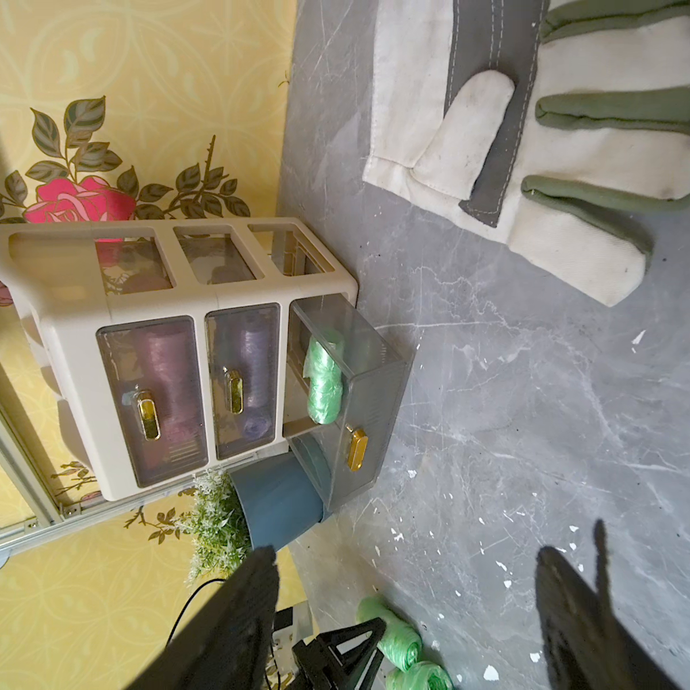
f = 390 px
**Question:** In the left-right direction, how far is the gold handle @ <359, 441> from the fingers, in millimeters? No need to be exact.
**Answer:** The horizontal offset in the image from the tool tip to the gold handle @ <359, 441> is 37 mm to the left.

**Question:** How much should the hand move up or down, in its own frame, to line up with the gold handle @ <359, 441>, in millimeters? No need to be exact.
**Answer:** The up/down move of the end effector in its own frame that lines it up with the gold handle @ <359, 441> is 152 mm down.

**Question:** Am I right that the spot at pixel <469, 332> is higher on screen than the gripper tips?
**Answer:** Yes.

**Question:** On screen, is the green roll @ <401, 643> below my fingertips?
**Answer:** Yes.

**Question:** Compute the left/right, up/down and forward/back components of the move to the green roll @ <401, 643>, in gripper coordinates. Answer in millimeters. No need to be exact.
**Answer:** Measured from the fingertips in the tool frame, the green roll @ <401, 643> lies 4 mm to the right, 387 mm down and 190 mm forward.

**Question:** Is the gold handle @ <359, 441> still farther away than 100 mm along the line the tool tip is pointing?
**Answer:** Yes.

